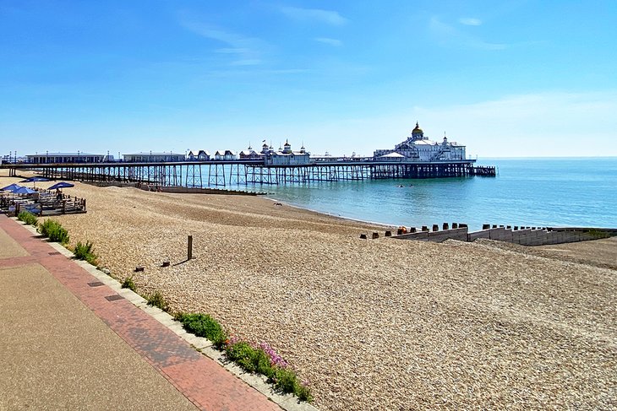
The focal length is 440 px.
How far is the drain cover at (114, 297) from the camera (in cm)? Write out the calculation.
Edge pixels: (104, 297), (124, 297)
Physical size: about 39.8 cm
Size in the image = 124 - 104 = 20 px
Depth = focal length * physical size / size in the image = 440 * 39.8 / 20 = 875.6 cm
